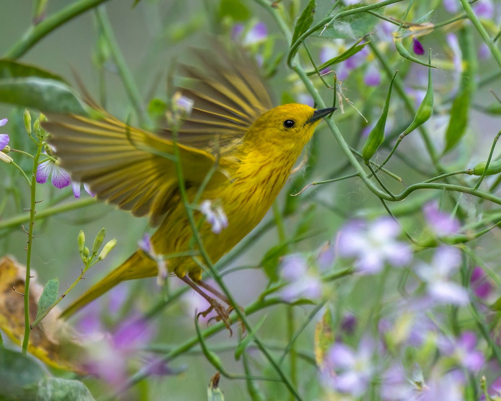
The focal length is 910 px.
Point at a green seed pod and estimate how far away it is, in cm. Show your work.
Location: (378, 129)
Edges: (365, 163), (398, 71)
Apparent size = √((398 − 365)² + (163 − 71)²) = 98 px
True size ≈ 2.9 cm
Distance = focal length × true size / apparent size = 910 × 2.9 / 98 = 26.9 cm
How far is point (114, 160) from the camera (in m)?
0.309
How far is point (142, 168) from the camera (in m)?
0.323
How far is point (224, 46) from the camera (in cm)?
38.3
